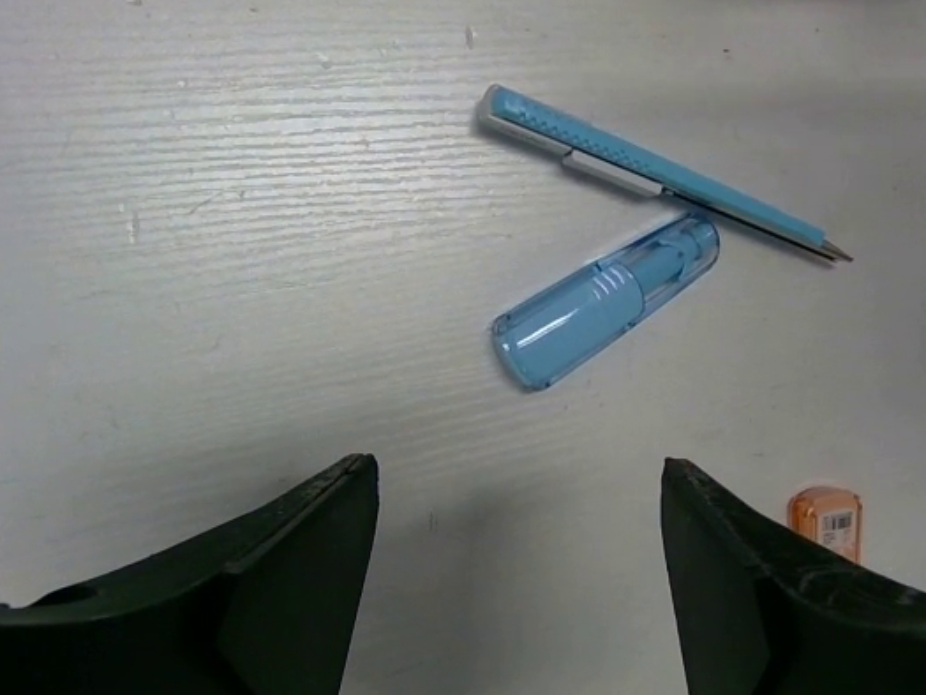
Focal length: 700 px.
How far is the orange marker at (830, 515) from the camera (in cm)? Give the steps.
Physical span ≈ 2.9 cm
Edges: (791, 496), (861, 531)
Span in the image = sqrt((861 - 791)^2 + (531 - 496)^2) = 78 px
Distance = focal length * physical span / span in the image = 700 * 2.9 / 78 = 26.0 cm
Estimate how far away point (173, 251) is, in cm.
19.3
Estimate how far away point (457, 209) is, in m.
0.216
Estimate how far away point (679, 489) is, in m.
0.127
